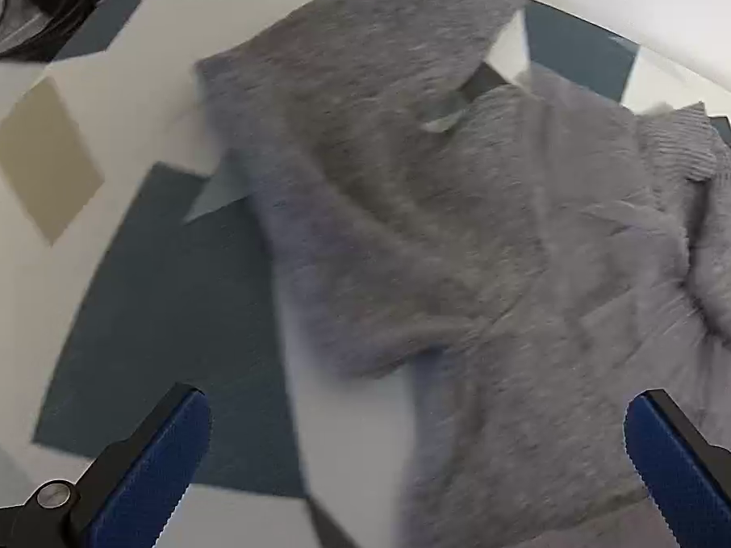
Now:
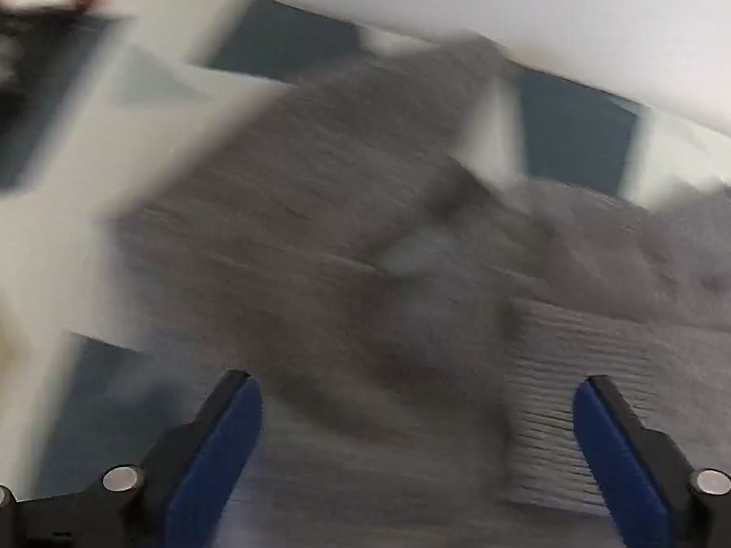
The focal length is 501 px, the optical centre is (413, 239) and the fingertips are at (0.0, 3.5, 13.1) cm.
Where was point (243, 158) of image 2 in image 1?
[309, 39]
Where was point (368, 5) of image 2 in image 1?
out of view
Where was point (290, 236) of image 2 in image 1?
[353, 97]
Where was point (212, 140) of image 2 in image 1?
[277, 21]
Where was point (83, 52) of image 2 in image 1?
out of view
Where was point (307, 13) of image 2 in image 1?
out of view
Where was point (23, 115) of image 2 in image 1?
[83, 7]
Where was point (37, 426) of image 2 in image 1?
[106, 240]
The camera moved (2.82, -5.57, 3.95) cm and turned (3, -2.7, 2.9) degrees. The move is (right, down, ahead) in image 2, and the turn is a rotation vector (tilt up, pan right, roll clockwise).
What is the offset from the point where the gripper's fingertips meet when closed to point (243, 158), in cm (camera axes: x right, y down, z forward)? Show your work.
Match in image 1: (309, 39)
Lens distortion: too large to triangulate
Estimated depth ≈ 22.1 cm
Right of the camera ≈ -7.9 cm
Down from the camera ≈ -3.8 cm
Offset = (right, down, depth) - fingertips = (-7.9, -3.8, 22.1) - (0.0, 3.5, 13.1) = (-7.9, -7.3, 9.0) cm
Would closing now pinch that exact spot? no
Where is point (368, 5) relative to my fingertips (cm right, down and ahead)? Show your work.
Match in image 1: out of view, so can't triangulate
Estimated depth ≈ 29.8 cm
Right of the camera ≈ -2.9 cm
Down from the camera ≈ -15.2 cm
Offset = (right, down, depth) - fingertips = (-2.9, -15.2, 29.8) - (0.0, 3.5, 13.1) = (-2.9, -18.7, 16.7) cm
Would closing now pinch that exact spot? no
